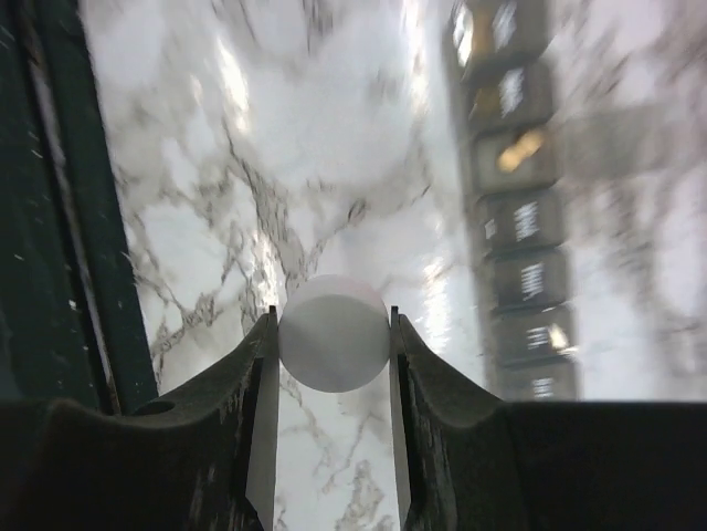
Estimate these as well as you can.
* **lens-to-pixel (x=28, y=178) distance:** 22.3 centimeters
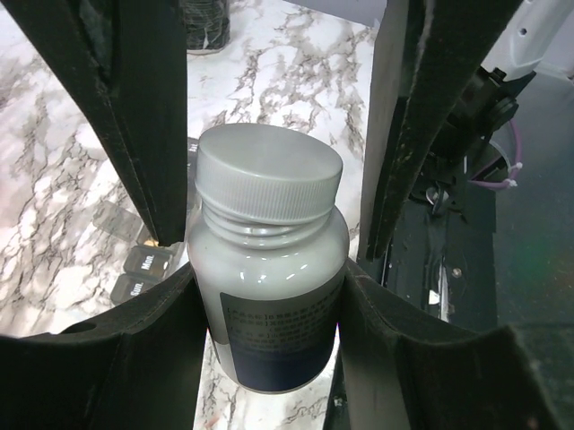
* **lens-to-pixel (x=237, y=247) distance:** 9.3 centimeters
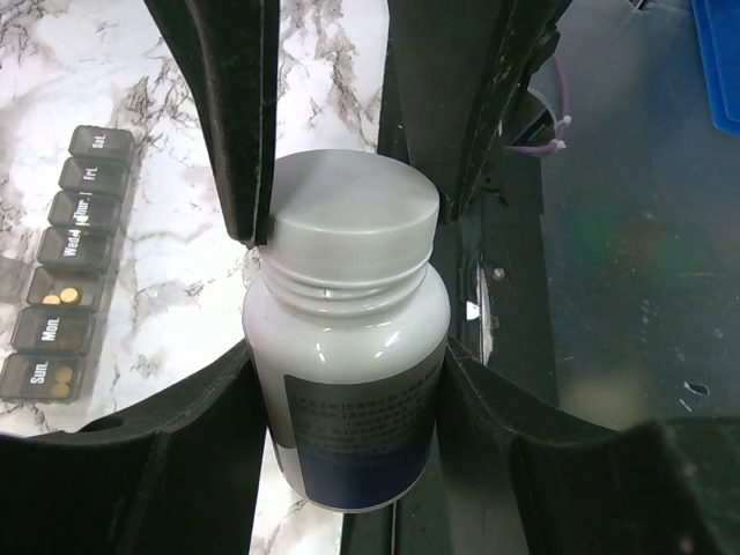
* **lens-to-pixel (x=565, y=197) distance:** 43.6 centimeters
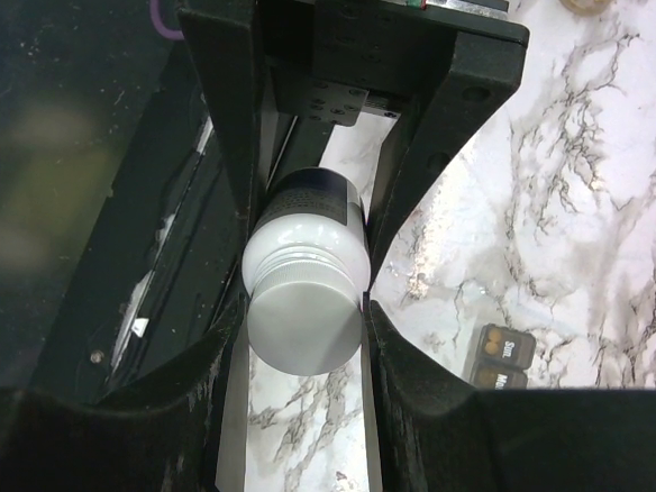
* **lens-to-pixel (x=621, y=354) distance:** 35.3 centimeters
